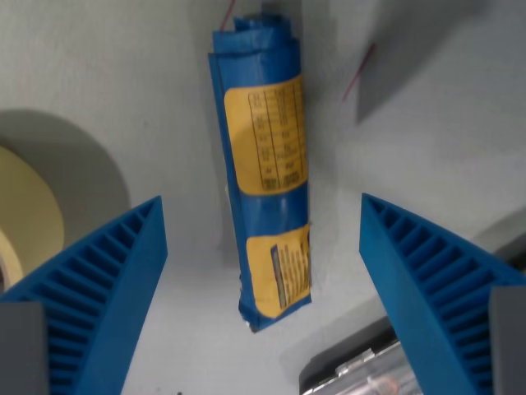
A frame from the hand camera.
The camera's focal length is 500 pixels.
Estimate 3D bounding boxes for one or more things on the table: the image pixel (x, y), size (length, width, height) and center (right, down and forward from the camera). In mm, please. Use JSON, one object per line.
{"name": "blue cylindrical package", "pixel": [255, 67], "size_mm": [148, 38, 31], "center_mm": [2, -7, 237]}

